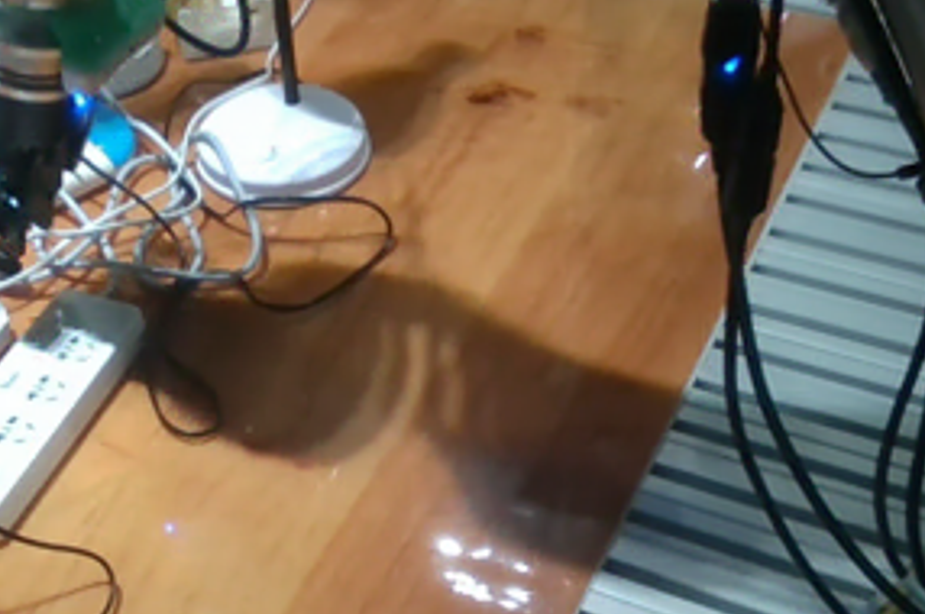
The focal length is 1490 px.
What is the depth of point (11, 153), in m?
0.953
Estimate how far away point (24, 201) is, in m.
0.995
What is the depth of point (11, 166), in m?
0.962
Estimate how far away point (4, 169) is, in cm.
95.8
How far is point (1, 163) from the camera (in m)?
0.955
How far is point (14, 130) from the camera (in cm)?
93.2
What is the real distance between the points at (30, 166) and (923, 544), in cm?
60.2
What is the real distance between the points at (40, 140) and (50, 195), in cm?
11.3
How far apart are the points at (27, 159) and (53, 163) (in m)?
0.041
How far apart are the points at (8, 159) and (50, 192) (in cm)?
9.6
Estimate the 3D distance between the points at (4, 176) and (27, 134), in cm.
4.2
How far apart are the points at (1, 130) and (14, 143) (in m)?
0.011
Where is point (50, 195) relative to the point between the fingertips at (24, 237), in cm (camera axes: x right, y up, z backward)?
2.3, 2.7, 1.8
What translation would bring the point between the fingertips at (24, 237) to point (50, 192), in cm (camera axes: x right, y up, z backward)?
2.3, 2.9, 1.9
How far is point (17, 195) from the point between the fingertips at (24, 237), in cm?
7.4
